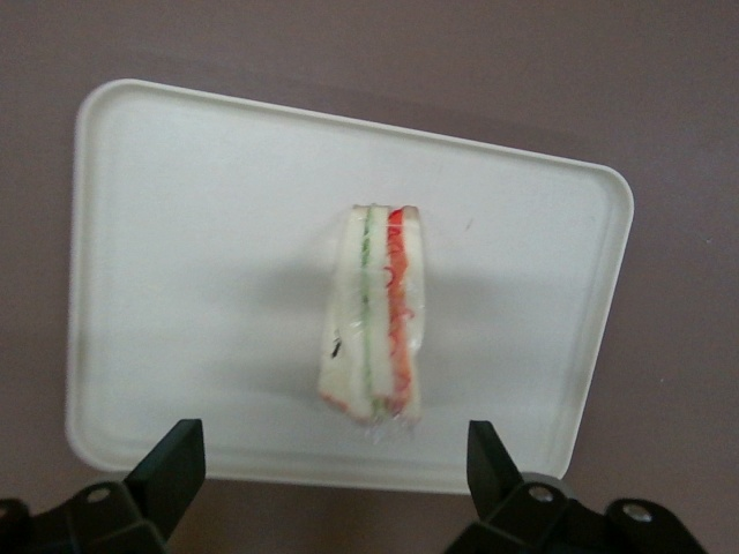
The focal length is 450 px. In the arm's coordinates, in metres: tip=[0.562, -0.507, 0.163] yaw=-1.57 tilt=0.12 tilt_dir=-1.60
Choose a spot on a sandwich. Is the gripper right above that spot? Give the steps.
Sandwich: pixel (377, 329)
Spot straight below the gripper: (329, 327)
Gap right in the picture ≈ 0.029 m
Gap up in the picture ≈ 0.002 m
Picture right, in the arm's axes = (cos(yaw), sin(yaw)) = (cos(-1.57), sin(-1.57)) = (0.001, -1.000)
Picture up, in the arm's axes = (-sin(yaw), cos(yaw)) = (1.000, 0.001)
Move = gap right × picture right + gap up × picture up = 0.029 × (0.001, -1.000) + 0.002 × (1.000, 0.001) = (0.002, -0.029) m
Target = tip + move = (0.562, -0.507) + (0.002, -0.029) = (0.564, -0.536) m
Distance to move = √(0.002² + (-0.029)²) = 0.029 m
Lined up (within 0.02 m)? 0.029 ≥ 0.02, so no
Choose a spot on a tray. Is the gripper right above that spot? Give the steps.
Tray: pixel (172, 231)
Spot straight below the gripper: (329, 327)
Gap right in the picture ≈ -0.103 m
Gap up in the picture ≈ 0.065 m
Picture right, in the arm's axes = (cos(yaw), sin(yaw)) = (cos(-1.57), sin(-1.57)) = (0.001, -1.000)
Picture up, in the arm's axes = (-sin(yaw), cos(yaw)) = (1.000, 0.001)
Move = gap right × picture right + gap up × picture up = -0.103 × (0.001, -1.000) + 0.065 × (1.000, 0.001) = (0.065, 0.103) m
Target = tip + move = (0.562, -0.507) + (0.065, 0.103) = (0.627, -0.404) m
Distance to move = √(0.065² + 0.103²) = 0.122 m
Lined up (within 0.02 m)? 0.122 ≥ 0.02, so no
